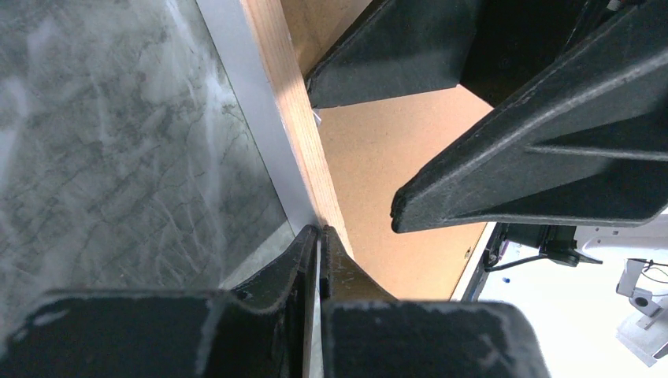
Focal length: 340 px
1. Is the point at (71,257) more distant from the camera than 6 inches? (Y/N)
N
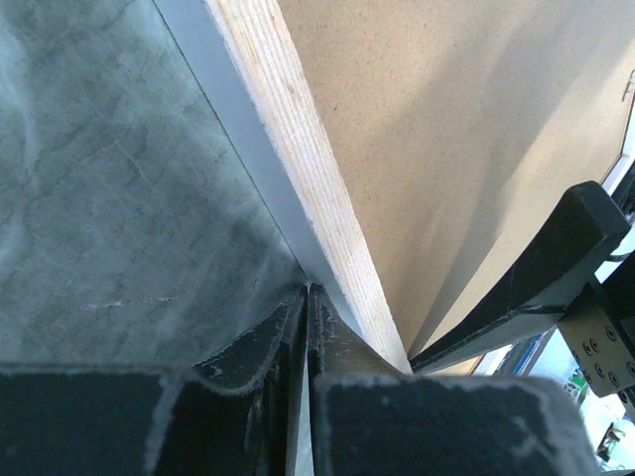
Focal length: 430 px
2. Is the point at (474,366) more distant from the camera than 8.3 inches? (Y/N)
Y
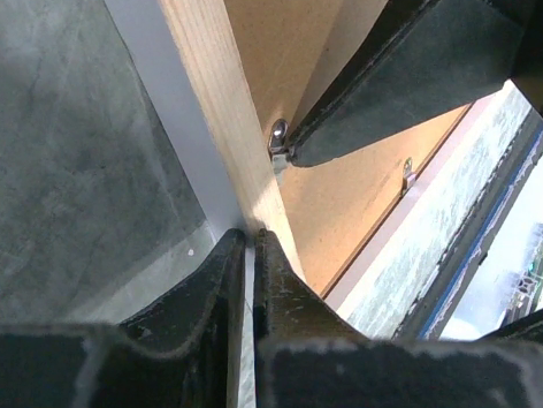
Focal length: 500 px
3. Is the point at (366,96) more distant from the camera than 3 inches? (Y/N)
Y
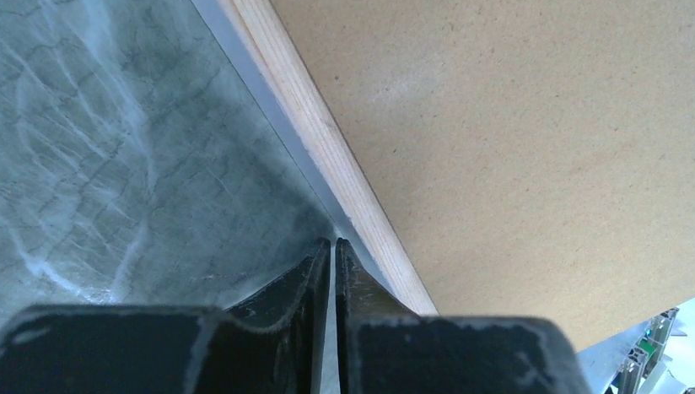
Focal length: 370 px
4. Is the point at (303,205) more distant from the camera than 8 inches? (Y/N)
N
